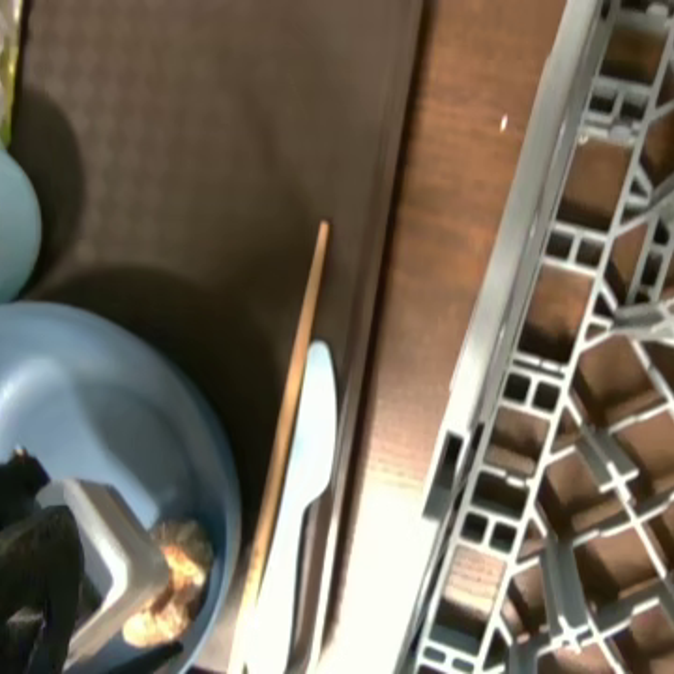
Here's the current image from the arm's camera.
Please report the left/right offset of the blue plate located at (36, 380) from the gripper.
7.7 inches left, approximately.

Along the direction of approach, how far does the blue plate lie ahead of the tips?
Still 8.2 inches.

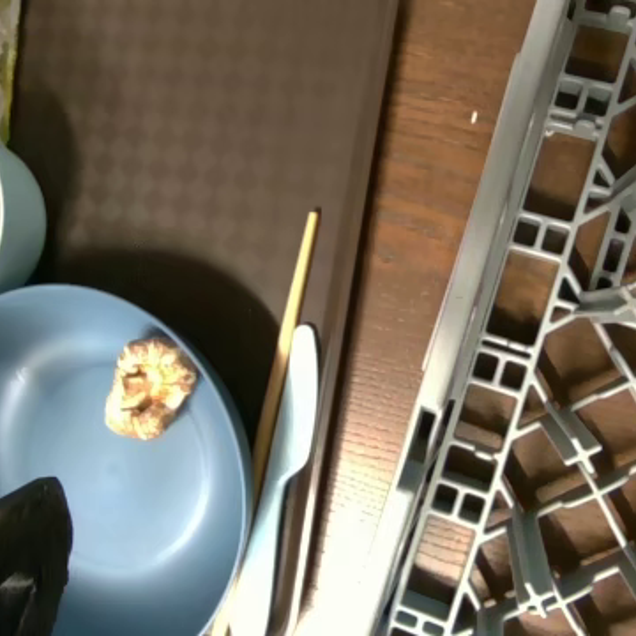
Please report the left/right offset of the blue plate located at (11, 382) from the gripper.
8.2 inches left, approximately.

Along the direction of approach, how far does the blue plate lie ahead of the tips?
Still 8.1 inches.

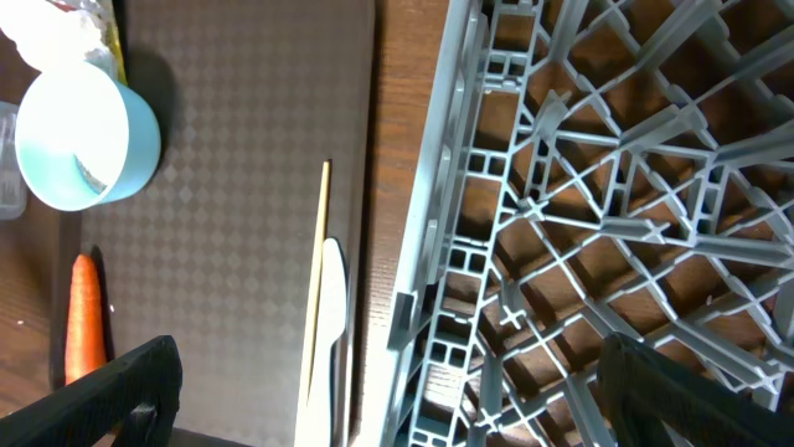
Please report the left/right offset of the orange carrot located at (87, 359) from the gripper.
10.8 inches left, approximately.

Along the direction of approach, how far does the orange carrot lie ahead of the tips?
Still 7.8 inches.

